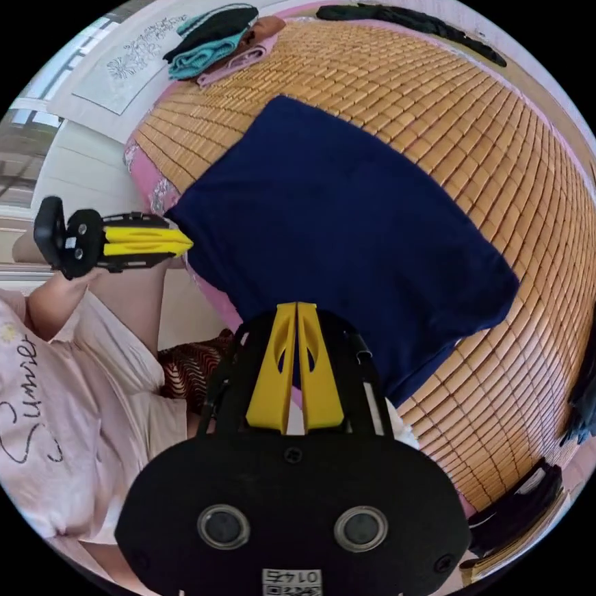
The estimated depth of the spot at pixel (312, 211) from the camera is 0.23 meters.
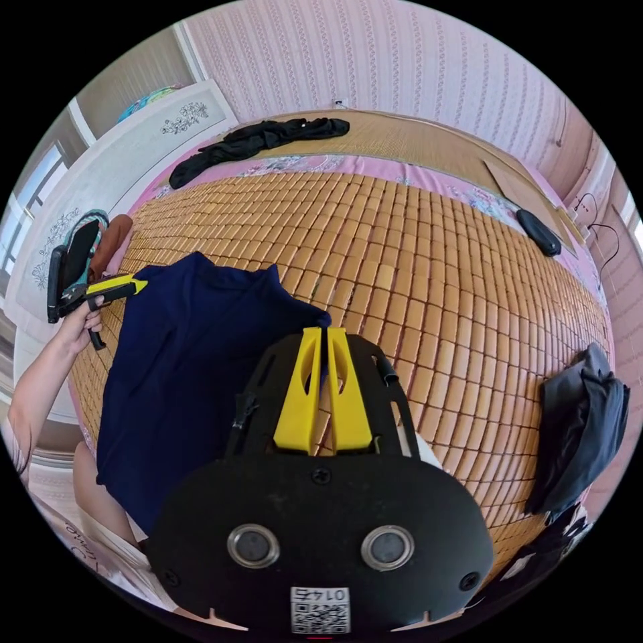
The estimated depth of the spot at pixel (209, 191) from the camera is 0.45 meters.
